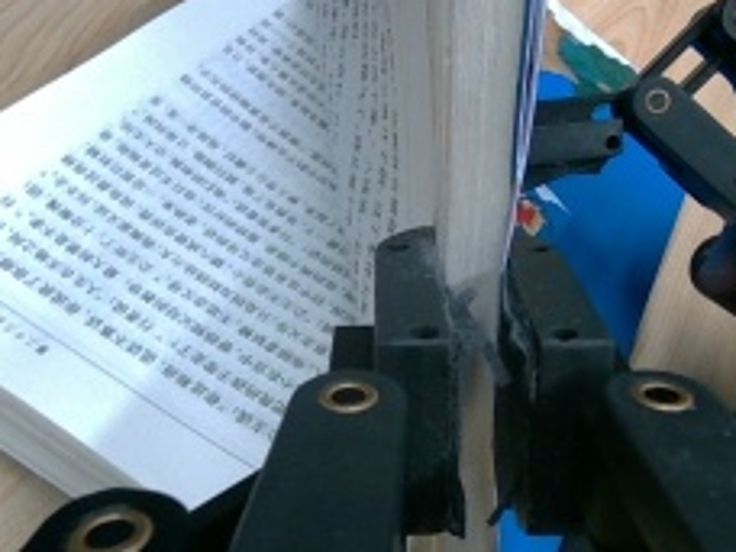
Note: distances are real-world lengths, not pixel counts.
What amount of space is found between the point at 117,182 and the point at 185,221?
2.2 centimetres

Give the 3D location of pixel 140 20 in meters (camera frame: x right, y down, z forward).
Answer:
(-0.078, -0.087, 0.250)

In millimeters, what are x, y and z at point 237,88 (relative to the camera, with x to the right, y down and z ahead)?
(-43, -62, 240)

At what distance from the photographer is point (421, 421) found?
8.6 cm

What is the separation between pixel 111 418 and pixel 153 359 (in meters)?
0.018

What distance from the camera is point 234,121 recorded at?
0.233 metres

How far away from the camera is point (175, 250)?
0.680 feet

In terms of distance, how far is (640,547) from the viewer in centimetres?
7.3

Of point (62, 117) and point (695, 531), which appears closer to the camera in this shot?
point (695, 531)

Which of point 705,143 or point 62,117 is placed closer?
point 705,143

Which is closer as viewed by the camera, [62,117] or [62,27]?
[62,117]

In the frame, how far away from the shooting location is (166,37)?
23.9 centimetres

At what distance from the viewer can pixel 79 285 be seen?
19.3cm

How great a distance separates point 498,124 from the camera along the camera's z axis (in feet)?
0.313

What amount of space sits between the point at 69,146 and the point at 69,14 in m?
0.058

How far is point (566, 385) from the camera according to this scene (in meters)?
0.083

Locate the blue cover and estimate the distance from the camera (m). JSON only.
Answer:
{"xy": [611, 237], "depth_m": 0.251}

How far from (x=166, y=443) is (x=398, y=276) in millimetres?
106
